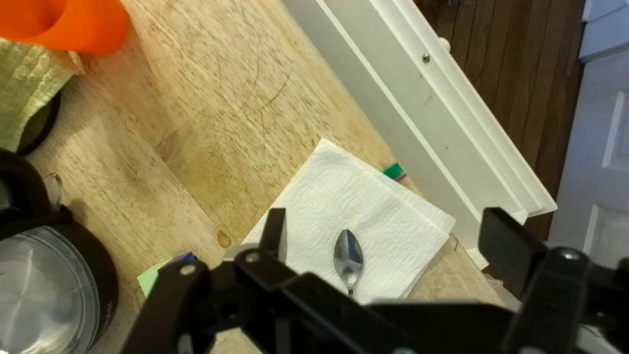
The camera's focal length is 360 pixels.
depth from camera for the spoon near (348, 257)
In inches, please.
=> Roughly 12.5 in.
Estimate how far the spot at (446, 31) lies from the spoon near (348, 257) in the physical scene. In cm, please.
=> Roughly 109.9 cm.
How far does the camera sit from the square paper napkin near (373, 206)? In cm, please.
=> Roughly 32.1 cm.
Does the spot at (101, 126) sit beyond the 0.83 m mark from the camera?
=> No.
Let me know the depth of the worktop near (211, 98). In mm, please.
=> Roughly 325 mm.
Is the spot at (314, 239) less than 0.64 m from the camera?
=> Yes.
